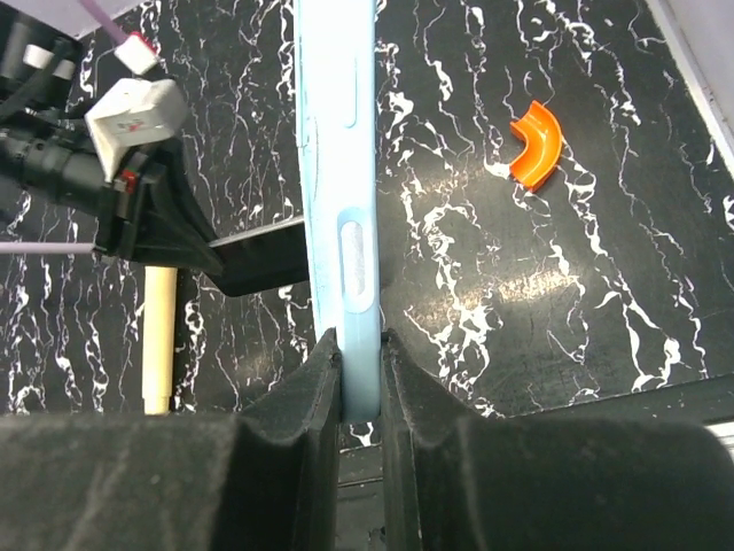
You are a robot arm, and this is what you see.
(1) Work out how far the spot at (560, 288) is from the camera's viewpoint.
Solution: It's about 41.2 centimeters away.
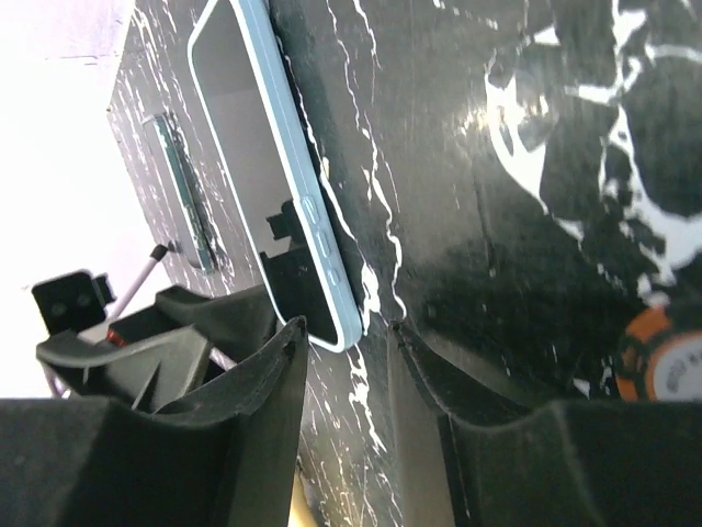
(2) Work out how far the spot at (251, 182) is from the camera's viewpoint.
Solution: It's about 19.9 centimeters away.
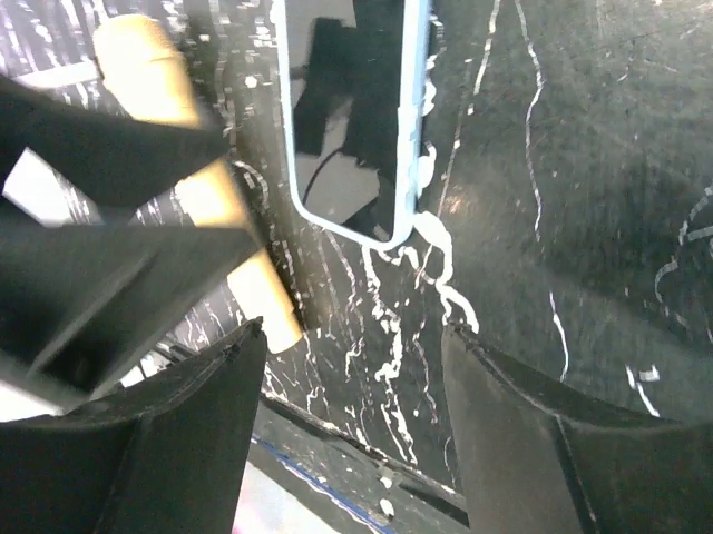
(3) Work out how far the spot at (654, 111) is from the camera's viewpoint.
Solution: It's about 12.6 centimeters away.
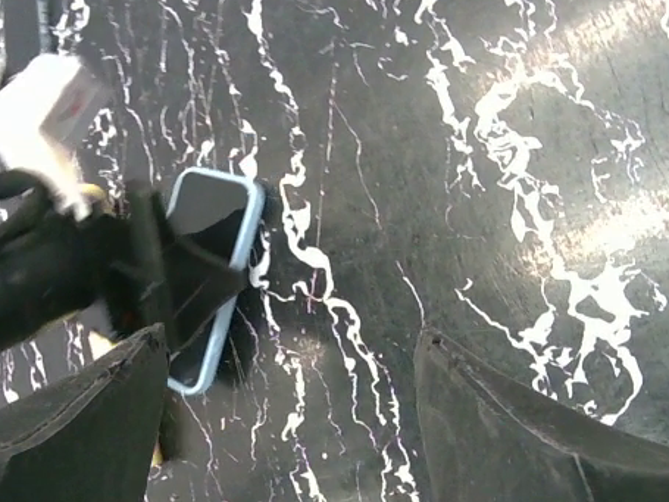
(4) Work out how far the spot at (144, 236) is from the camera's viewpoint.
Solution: It's about 29.0 centimeters away.
